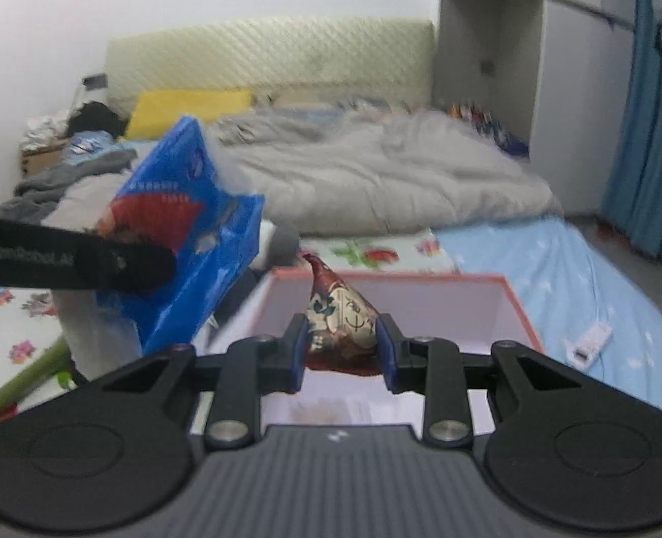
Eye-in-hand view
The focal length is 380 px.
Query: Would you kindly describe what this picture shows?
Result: A black gripper holds a small patterned packet above an open box in a bedroom, with another black gripper arm and a blue plastic bag on the left and a bed in the background.
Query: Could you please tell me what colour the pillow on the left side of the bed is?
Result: The pillow is yellow.
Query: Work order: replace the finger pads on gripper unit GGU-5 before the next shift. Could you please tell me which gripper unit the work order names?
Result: The work order names gripper unit GGU-5.
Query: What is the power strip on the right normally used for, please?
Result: Plugging in electrical devices.
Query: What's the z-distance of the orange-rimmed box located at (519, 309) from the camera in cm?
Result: 40.3
